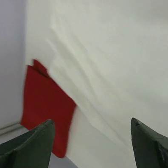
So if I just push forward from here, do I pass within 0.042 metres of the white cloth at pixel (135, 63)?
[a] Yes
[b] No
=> [b]
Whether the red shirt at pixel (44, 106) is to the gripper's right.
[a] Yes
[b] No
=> [b]
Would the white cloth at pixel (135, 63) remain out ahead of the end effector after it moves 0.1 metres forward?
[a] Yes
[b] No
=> [a]
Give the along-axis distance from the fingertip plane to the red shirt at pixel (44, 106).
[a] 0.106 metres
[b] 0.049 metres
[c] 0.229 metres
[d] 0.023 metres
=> [c]
